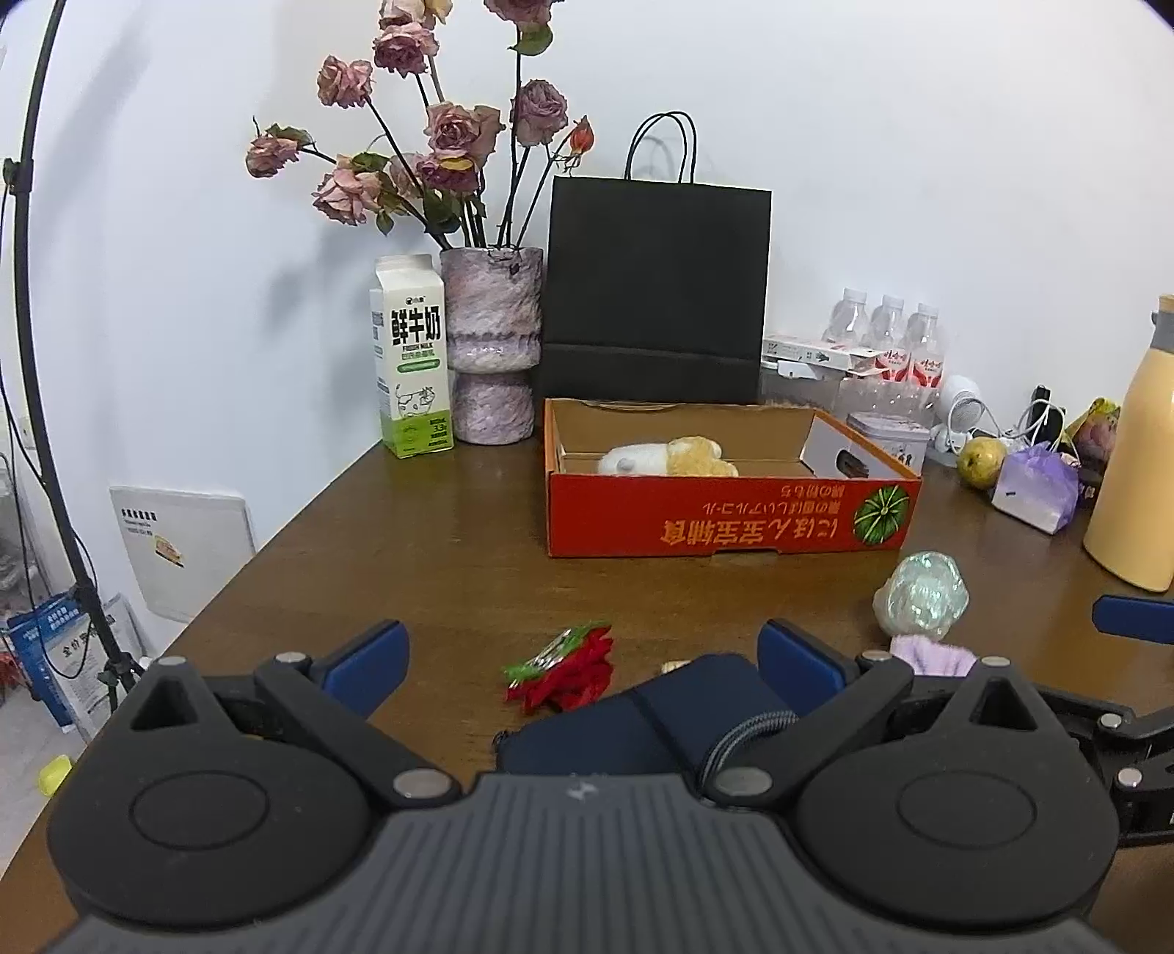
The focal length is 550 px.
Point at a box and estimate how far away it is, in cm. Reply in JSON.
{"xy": [817, 488], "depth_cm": 41.2}
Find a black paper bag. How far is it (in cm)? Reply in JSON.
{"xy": [654, 299], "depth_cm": 59.7}
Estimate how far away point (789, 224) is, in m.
0.645
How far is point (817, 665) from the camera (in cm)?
10.9
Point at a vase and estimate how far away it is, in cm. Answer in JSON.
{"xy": [491, 286], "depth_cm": 58.5}
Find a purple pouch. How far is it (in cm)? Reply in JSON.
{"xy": [1037, 488], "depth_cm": 48.4}
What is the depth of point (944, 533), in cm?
47.7
